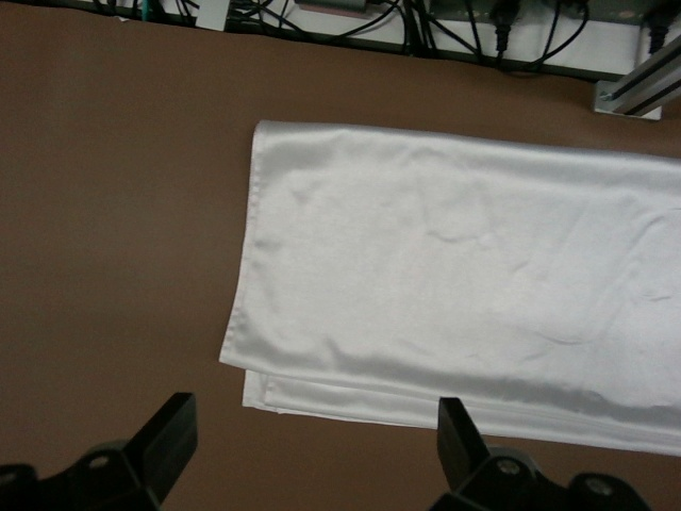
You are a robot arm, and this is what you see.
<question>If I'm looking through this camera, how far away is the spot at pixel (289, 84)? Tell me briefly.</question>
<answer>It's about 53.2 centimetres away.</answer>
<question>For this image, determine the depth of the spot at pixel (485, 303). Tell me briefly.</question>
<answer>50.2 centimetres.</answer>
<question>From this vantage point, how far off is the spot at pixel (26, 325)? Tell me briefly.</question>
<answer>Somewhere near 52.5 centimetres.</answer>
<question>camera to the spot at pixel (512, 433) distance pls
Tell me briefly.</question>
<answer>I'd say 49.0 centimetres.</answer>
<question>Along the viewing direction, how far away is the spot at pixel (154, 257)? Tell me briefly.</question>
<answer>Roughly 52.5 centimetres.</answer>
